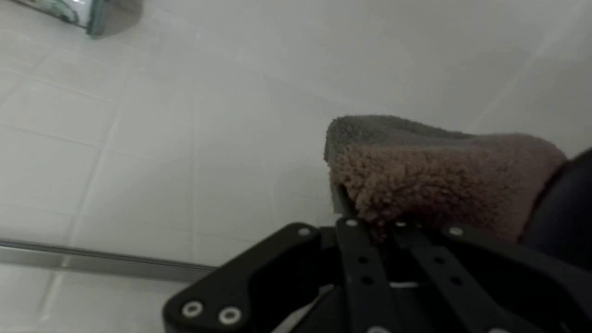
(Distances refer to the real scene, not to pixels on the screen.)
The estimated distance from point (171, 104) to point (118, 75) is 9 centimetres.
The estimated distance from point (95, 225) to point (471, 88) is 116 centimetres.
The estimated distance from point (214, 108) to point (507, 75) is 102 centimetres.
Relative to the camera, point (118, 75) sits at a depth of 55 centimetres.
